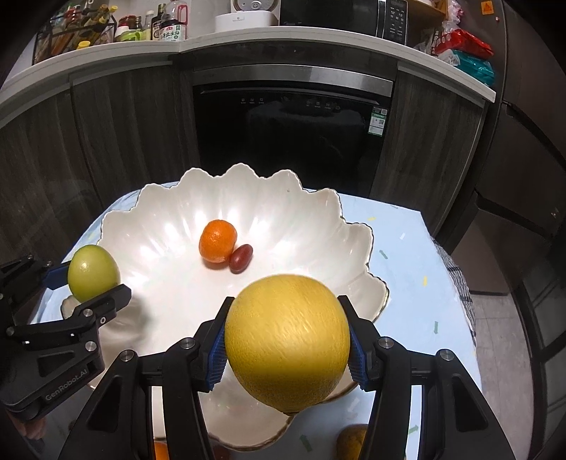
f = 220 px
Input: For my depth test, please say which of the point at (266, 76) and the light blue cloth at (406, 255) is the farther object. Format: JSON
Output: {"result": "point at (266, 76)"}
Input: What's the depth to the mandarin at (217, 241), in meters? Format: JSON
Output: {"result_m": 0.204}
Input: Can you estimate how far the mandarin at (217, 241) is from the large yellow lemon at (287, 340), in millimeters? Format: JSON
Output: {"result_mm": 156}
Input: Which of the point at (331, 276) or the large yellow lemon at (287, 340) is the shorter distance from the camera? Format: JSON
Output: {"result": "large yellow lemon at (287, 340)"}
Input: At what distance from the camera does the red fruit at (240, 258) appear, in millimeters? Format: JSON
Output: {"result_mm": 217}
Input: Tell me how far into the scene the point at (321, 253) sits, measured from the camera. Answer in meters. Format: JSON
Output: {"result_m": 0.219}
